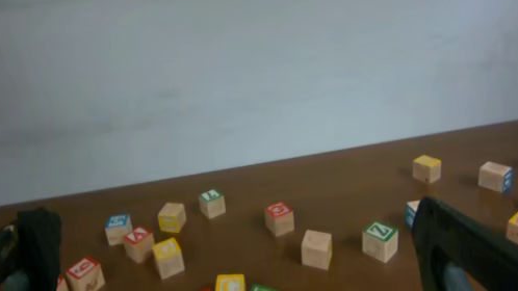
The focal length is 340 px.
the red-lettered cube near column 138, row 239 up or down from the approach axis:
down
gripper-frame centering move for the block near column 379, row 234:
0.18 m right / 0.24 m down
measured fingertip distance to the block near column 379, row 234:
0.38 m
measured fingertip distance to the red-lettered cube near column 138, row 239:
0.40 m
